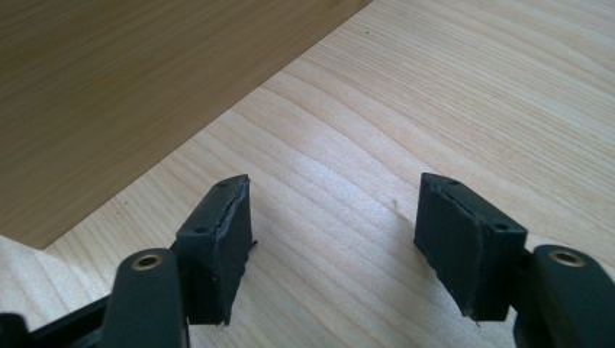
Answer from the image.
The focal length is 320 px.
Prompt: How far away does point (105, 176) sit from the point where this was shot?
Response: About 0.107 m

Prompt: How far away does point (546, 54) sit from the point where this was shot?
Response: About 0.155 m

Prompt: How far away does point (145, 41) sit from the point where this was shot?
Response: About 0.092 m

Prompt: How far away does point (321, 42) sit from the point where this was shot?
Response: About 0.160 m

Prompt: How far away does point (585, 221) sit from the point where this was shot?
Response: About 0.109 m

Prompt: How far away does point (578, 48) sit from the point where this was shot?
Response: About 0.157 m

